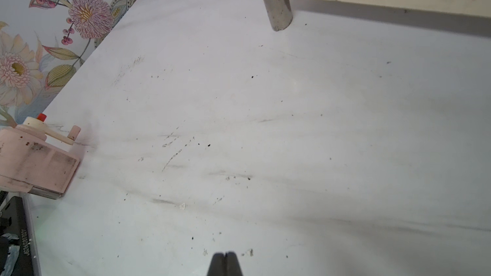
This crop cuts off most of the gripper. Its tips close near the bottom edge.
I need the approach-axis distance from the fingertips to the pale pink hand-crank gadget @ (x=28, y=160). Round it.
17 cm
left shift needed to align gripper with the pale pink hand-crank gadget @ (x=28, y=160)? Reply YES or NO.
YES
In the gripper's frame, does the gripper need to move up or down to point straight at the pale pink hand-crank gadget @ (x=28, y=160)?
down
